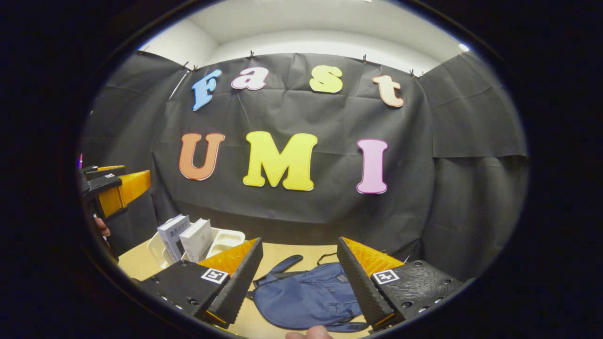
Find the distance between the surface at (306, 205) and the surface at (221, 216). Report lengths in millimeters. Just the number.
477
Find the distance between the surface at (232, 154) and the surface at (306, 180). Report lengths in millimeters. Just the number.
410
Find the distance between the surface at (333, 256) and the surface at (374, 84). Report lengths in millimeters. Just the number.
1075
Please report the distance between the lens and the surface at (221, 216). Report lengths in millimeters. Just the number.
774
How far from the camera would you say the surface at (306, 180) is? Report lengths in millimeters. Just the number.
742
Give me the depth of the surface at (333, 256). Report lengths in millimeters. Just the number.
687
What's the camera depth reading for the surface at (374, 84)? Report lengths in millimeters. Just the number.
628
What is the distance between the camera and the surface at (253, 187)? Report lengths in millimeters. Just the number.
761
